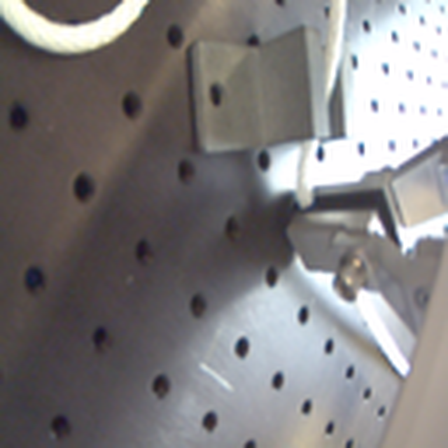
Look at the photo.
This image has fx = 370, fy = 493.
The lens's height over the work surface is 108 mm.
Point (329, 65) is 27 mm above the work surface.
